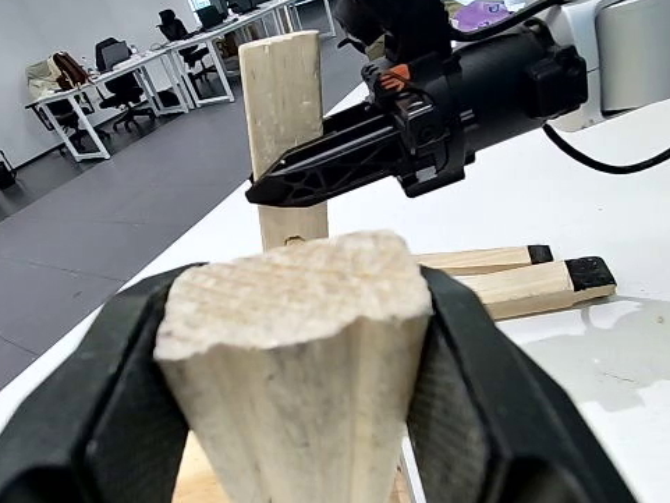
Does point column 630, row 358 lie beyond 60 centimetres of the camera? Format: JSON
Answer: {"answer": false}
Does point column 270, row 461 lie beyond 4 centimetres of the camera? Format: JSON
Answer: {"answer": true}
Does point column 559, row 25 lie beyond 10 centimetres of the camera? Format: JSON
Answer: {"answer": true}
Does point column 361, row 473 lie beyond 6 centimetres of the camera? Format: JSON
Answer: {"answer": true}
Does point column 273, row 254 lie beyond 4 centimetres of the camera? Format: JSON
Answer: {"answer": true}
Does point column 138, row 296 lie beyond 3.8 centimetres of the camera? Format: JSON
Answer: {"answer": true}
